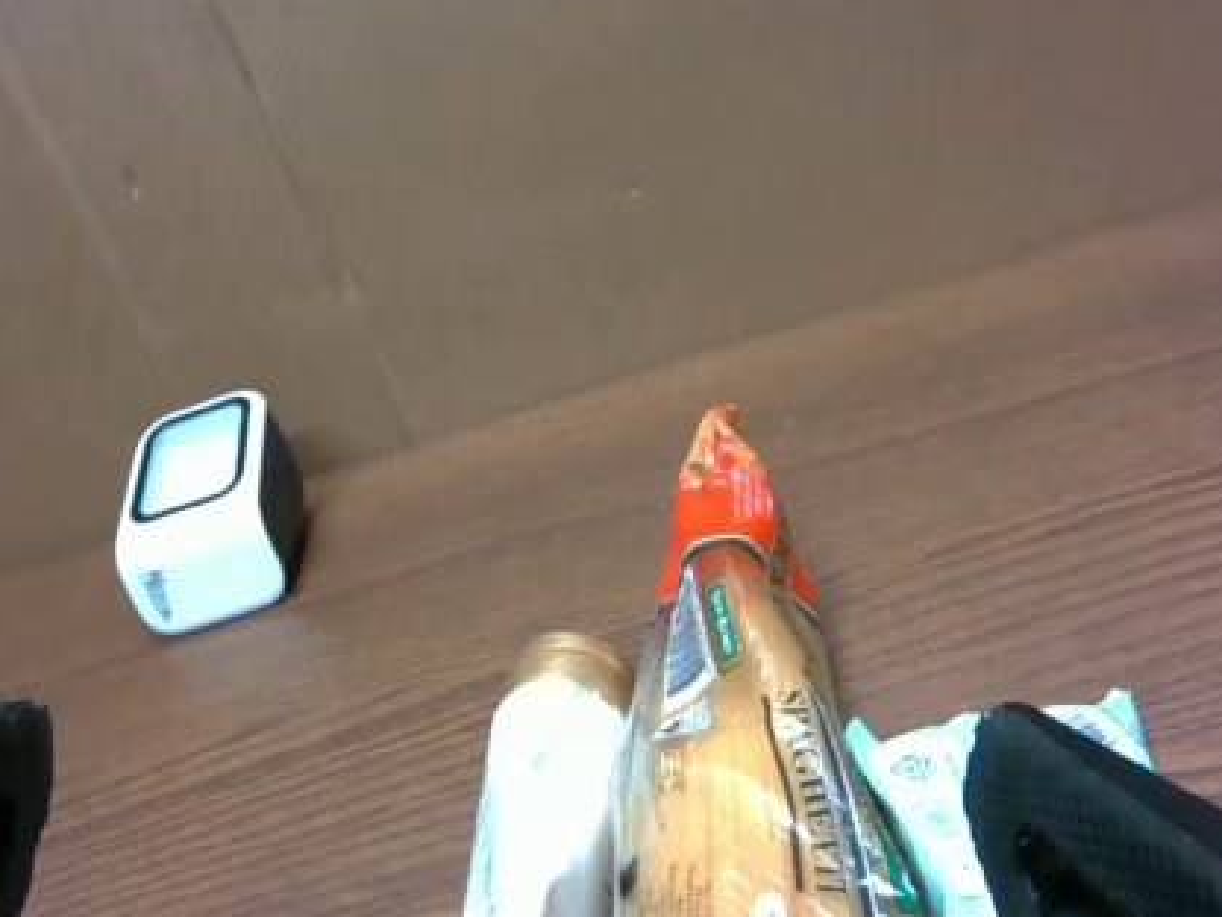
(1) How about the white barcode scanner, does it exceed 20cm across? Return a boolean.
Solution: false
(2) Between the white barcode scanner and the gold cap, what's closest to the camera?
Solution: the gold cap
